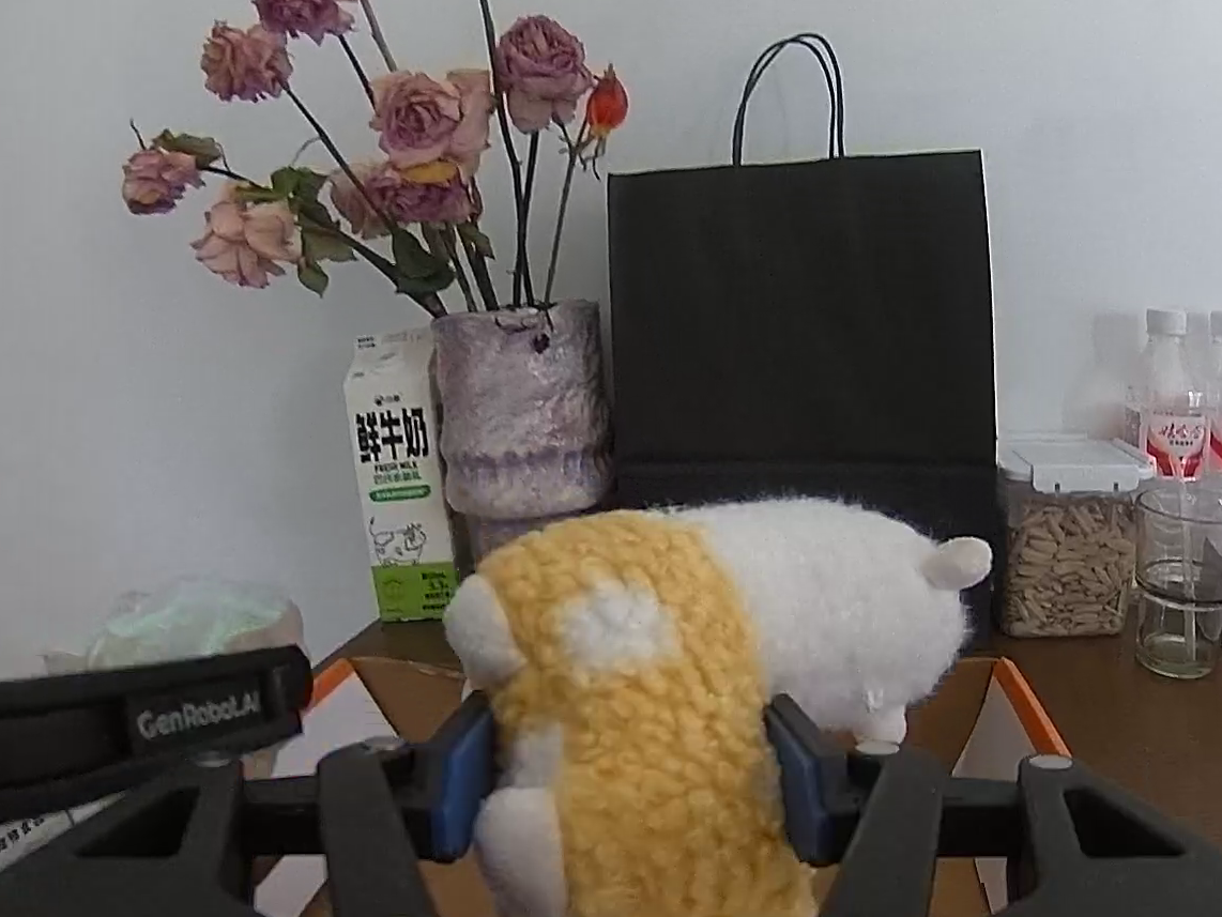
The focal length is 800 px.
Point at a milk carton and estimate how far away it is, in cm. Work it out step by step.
Location: (399, 499)
Edge pixels: (385, 334), (415, 619)
Apparent span = √((415 − 385)² + (619 − 334)²) = 287 px
Physical span ≈ 23.6 cm
Depth = focal length × physical span ÷ apparent span = 800 × 23.6 ÷ 287 = 65.8 cm
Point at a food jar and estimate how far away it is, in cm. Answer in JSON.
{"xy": [1065, 540], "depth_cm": 48.0}
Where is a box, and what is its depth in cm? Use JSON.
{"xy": [1020, 705], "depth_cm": 30.0}
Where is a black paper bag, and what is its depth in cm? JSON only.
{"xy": [802, 327], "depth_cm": 49.8}
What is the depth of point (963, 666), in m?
0.342
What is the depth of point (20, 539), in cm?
94.6
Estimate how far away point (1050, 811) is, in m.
0.074
